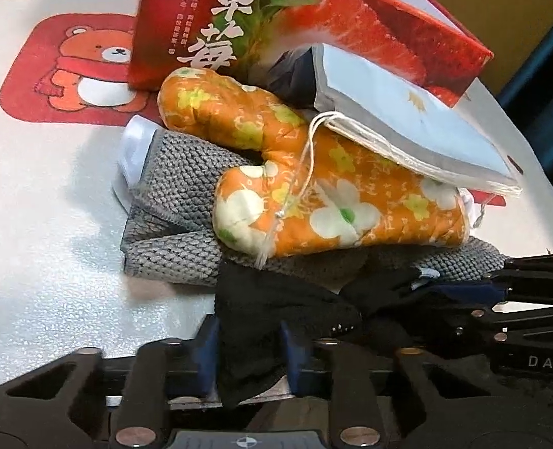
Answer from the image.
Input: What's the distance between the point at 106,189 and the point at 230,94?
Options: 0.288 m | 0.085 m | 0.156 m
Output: 0.085 m
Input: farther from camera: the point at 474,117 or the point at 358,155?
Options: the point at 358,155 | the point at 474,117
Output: the point at 474,117
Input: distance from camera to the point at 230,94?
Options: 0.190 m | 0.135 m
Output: 0.190 m
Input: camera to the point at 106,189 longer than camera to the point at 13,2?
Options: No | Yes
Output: No
